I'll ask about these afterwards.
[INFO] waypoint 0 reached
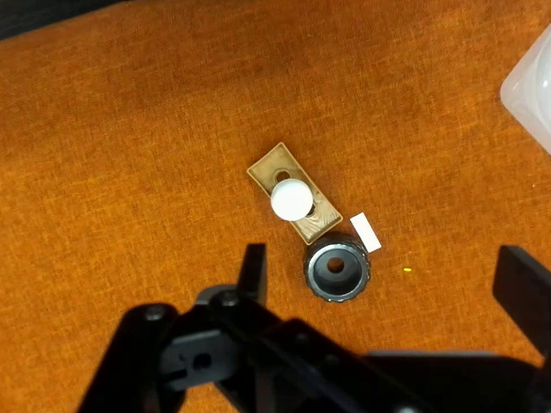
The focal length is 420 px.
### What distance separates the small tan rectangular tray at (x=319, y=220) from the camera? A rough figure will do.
39 cm.

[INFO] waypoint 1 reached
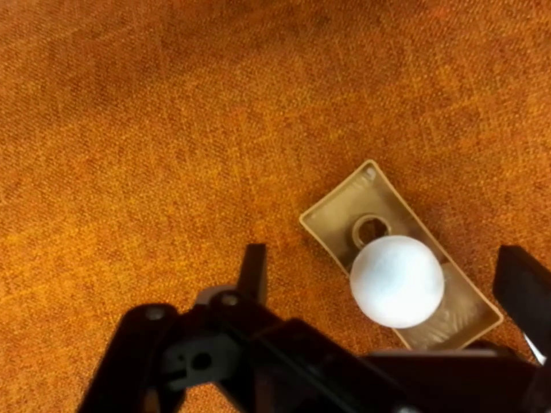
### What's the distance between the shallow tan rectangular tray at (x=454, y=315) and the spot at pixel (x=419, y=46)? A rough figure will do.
Best guess: 12 cm.

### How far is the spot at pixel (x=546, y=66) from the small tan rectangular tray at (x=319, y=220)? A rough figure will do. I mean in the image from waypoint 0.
Estimated: 21 cm.

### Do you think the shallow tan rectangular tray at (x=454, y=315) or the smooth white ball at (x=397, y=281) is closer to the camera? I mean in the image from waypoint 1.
I'd say the smooth white ball.

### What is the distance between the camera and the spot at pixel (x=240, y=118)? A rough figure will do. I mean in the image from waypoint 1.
Roughly 20 cm.

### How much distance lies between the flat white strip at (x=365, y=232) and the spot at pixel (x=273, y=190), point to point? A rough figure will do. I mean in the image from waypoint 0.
I get 10 cm.

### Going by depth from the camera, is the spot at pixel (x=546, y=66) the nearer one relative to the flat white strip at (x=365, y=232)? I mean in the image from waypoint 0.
Yes

